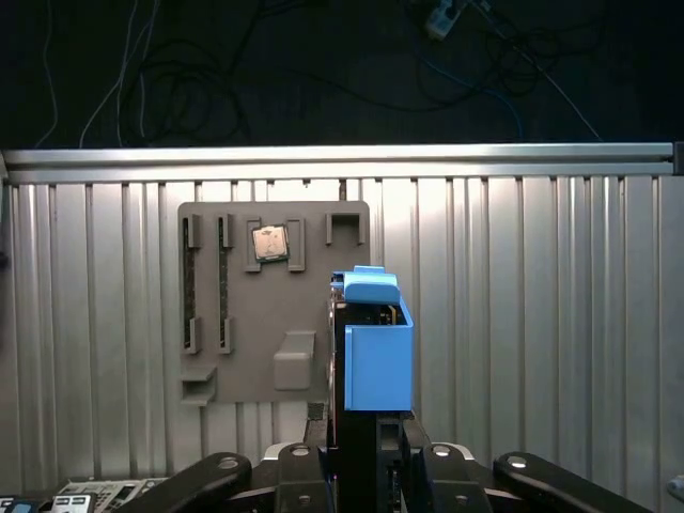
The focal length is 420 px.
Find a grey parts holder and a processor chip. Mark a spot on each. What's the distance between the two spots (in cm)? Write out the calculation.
Grey parts holder: pixel (254, 339), depth: about 46.1 cm
Processor chip: pixel (269, 237), depth: about 44.8 cm
Difference across the image: about 11.2 cm
Depth difference = 46.1 - 44.8 = 1.3 cm
Straight-line distance = sqrt(difference across the image^2 + depth difference^2) = sqrt(11.2^2 + 1.3^2) = 11.3 cm
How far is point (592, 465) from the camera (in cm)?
48.1
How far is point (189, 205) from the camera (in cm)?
45.6
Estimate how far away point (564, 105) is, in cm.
133.2
